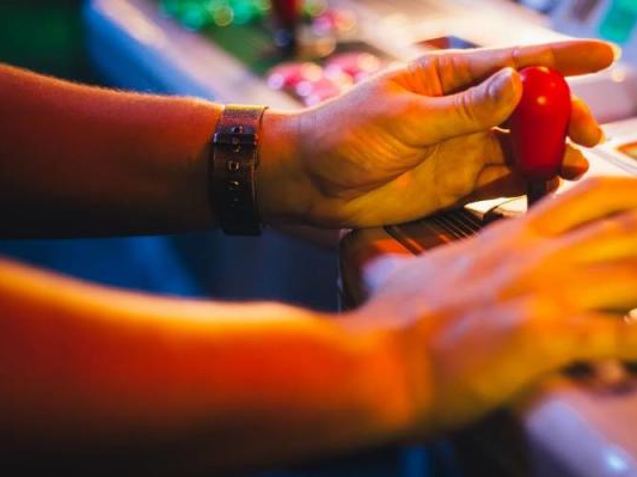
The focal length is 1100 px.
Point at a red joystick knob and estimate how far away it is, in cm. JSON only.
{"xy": [540, 127], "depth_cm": 47.4}
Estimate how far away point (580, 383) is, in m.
0.37
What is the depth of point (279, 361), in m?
0.37
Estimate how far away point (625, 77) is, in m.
0.62
